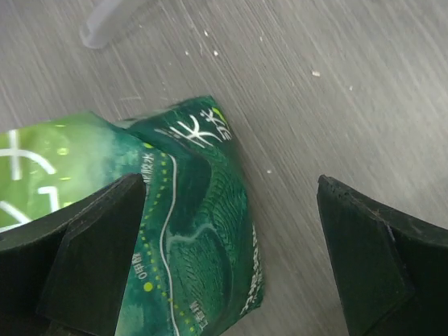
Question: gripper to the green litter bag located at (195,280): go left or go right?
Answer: left

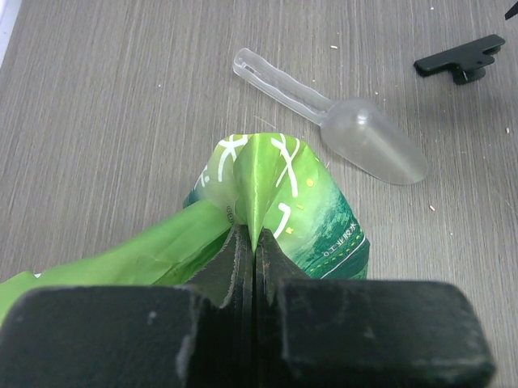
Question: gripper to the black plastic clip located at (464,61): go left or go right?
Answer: right

